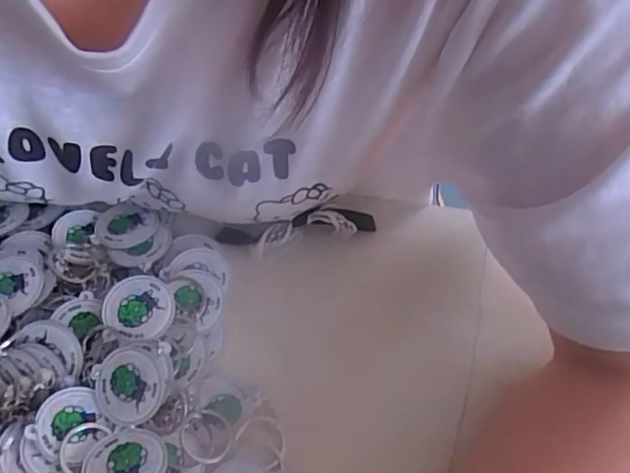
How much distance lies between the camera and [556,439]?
0.720 feet

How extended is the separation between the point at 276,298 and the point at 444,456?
0.12 m

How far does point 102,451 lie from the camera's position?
0.814 ft

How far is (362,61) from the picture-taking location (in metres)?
0.23

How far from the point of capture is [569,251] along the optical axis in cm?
21.8

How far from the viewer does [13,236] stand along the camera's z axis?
1.025ft

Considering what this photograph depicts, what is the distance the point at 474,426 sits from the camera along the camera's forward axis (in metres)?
0.27

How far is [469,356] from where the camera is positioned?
0.30 metres

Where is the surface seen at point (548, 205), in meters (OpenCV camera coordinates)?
(0.091, -0.012, 0.221)

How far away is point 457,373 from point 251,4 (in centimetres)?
20.1

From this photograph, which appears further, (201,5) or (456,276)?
(456,276)

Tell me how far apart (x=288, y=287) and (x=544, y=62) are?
176mm

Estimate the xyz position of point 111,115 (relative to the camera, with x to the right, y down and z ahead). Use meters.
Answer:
(-0.089, -0.053, 0.253)

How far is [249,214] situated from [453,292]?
122 millimetres

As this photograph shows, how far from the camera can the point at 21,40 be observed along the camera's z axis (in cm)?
22.6

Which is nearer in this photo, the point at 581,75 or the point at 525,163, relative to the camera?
the point at 581,75

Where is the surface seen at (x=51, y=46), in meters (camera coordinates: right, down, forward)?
(-0.104, -0.075, 0.228)

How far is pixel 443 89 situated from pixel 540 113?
4.1 cm

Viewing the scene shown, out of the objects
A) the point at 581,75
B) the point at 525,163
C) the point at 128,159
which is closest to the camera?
the point at 581,75

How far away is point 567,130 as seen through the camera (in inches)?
8.18

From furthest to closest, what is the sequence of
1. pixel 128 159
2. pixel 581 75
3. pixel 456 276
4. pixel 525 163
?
1. pixel 456 276
2. pixel 128 159
3. pixel 525 163
4. pixel 581 75

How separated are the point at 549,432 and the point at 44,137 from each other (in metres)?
0.25

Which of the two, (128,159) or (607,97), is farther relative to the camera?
(128,159)
